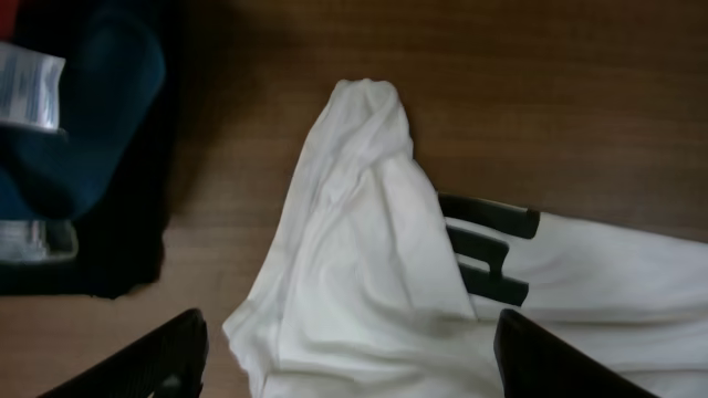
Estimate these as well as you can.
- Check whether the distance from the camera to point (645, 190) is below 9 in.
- No
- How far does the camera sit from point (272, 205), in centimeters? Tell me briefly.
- In camera coordinates, point (272, 205) has a depth of 27.5 cm.
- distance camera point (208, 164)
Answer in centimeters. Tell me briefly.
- The distance between the lens and point (208, 164) is 27.3 cm.
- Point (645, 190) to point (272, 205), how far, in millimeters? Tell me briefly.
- From point (645, 190) to point (272, 205) it is 309 mm.
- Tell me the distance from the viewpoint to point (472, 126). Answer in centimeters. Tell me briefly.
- The estimated depth of point (472, 126) from the camera is 29.1 cm.
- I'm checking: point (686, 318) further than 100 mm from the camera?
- Yes
